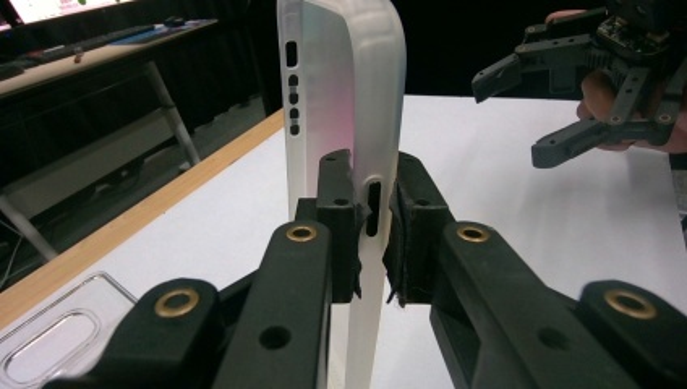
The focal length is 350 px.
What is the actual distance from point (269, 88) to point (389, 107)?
1.53 m

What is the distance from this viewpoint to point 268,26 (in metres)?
1.35

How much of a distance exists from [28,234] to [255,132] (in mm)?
1239

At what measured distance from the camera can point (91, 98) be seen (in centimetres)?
155.3

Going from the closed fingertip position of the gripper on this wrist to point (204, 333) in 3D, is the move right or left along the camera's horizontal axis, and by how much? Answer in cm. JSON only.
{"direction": "left", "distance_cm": 3.2}

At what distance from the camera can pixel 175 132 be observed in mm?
1745

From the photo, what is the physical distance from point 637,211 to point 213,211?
436mm

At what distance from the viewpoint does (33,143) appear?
4.772 feet

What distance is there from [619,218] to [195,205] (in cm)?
45.2

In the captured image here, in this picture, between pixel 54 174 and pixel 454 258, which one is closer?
pixel 454 258

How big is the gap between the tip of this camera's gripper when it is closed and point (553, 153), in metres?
0.17

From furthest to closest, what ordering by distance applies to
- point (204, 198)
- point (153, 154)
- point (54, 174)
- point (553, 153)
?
1. point (153, 154)
2. point (54, 174)
3. point (204, 198)
4. point (553, 153)

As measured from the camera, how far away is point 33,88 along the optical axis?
0.87m

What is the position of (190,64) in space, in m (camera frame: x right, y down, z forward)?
(-0.958, -0.819, 2.188)

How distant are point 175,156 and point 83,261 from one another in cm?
187.4

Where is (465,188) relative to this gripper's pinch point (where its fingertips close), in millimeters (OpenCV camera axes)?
(122, -9, 268)

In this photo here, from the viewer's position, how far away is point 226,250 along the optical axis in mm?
360

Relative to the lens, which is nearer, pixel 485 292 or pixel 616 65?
pixel 485 292

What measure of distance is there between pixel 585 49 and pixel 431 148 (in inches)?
8.63

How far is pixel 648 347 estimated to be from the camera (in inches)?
2.00

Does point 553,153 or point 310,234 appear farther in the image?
point 553,153

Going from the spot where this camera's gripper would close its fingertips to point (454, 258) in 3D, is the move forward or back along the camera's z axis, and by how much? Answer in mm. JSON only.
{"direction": "back", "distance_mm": 40}

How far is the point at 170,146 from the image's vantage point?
7.235 ft

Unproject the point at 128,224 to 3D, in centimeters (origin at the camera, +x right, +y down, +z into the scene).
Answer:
(-28.1, 3.9, 45.8)

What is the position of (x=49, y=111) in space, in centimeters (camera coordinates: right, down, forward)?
(-124.5, -35.5, 147.6)

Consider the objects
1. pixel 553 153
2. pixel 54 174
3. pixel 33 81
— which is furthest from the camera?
pixel 54 174

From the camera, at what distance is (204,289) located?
0.204ft
